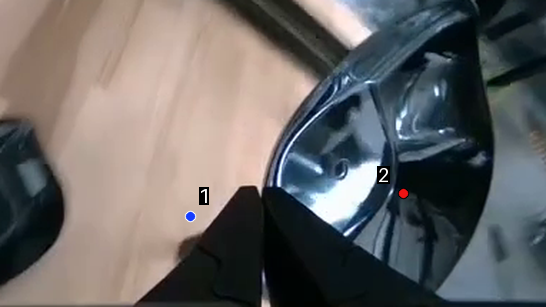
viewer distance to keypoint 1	14.2 inches
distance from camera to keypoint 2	5.8 inches
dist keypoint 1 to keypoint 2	9.5 inches
